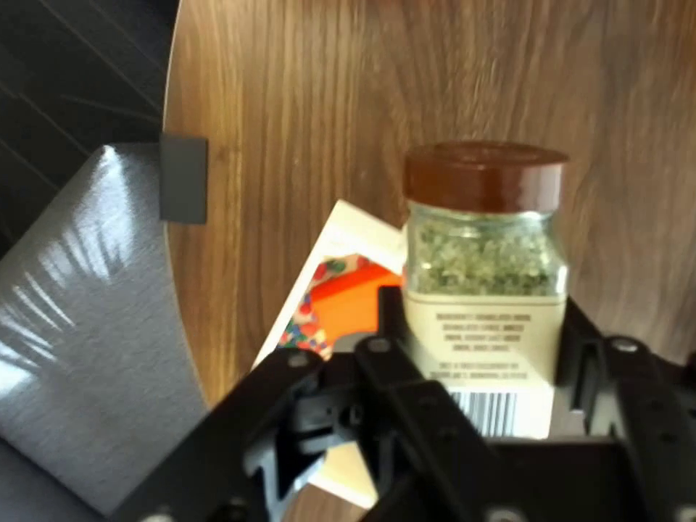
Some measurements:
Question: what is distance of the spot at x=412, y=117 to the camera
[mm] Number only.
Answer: 294

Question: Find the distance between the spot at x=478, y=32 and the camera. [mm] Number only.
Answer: 279

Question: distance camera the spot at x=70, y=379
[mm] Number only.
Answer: 1105

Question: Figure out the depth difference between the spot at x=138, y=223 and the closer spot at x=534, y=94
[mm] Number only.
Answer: 738

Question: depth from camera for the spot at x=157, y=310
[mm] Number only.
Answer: 1051

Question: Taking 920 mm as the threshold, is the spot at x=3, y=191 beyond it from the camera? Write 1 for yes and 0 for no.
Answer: 1

